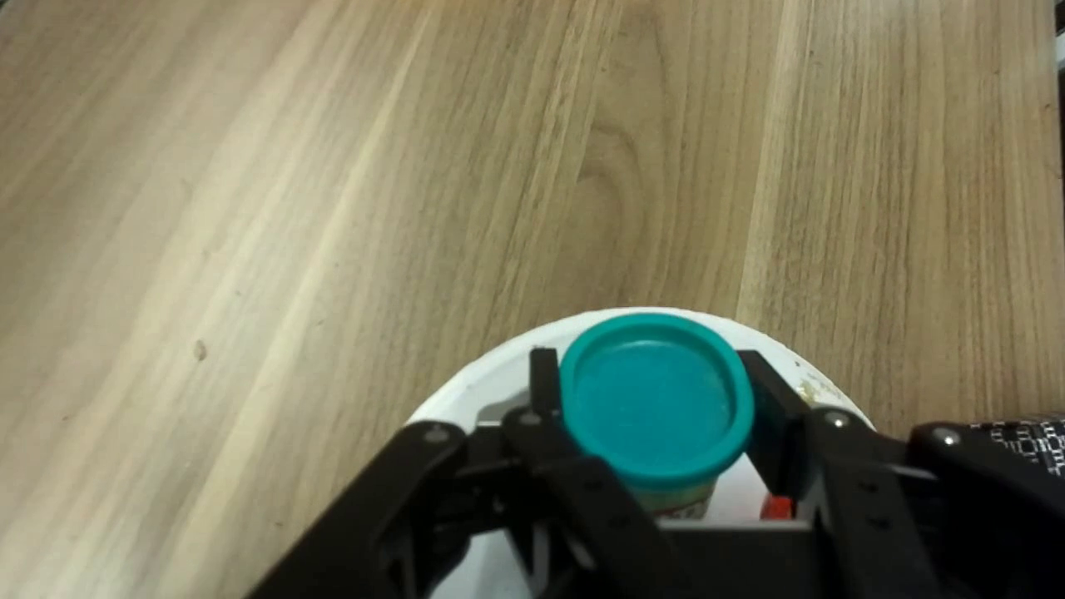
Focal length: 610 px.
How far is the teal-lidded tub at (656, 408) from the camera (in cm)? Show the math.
True size ≈ 4.7 cm
Opposite edges: (586, 330), (729, 466)
Size in the image = sqrt((729 - 586)^2 + (466 - 330)^2) = 197 px
Depth = focal length * true size / size in the image = 610 * 4.7 / 197 = 14.6 cm
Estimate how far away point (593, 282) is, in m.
0.23
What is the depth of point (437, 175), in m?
0.23
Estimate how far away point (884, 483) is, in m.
0.10
